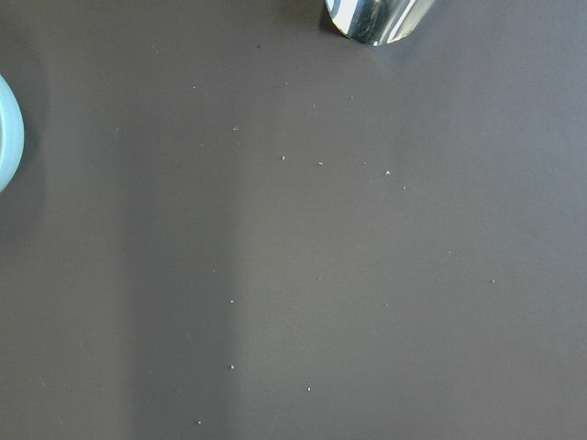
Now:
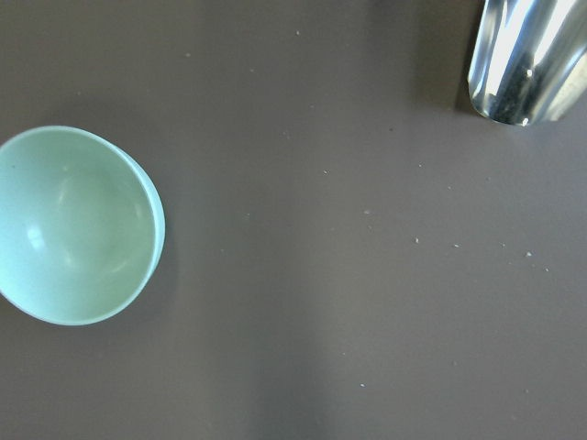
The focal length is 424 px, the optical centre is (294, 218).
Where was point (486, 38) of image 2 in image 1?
out of view
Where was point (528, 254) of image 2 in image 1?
[387, 172]
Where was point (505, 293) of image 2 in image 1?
[367, 211]
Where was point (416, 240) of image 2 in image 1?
[283, 158]
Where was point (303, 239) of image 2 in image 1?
[173, 155]
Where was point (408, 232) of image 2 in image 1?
[276, 149]
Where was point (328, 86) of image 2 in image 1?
[197, 0]
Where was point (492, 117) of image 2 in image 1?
[353, 37]
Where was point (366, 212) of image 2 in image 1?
[235, 128]
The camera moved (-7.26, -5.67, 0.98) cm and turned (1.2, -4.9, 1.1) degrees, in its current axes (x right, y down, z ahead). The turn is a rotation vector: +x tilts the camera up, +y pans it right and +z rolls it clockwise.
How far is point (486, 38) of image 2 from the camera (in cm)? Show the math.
Same point in image 1: out of view, so can't triangulate
Depth: about 27.6 cm
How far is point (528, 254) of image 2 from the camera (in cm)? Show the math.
Same point in image 1: (387, 172)
Lens distortion: small
With the camera's turn undone = (387, 172) rotated by (-1.2, 4.9, -1.1) degrees = (425, 178)
Disparity in x = 425 - 528 = -103 px
Pixels from centre = 425 - 294 = 131 px
Depth = (focal length * move right - pixels from centre * move ahead) / disparity = (424 * (-7.26) - 131 * 0.98) / (-103) = (-3078.24 - 128.38) / (-103) = -3206.62 / (-103) = 31.1 cm
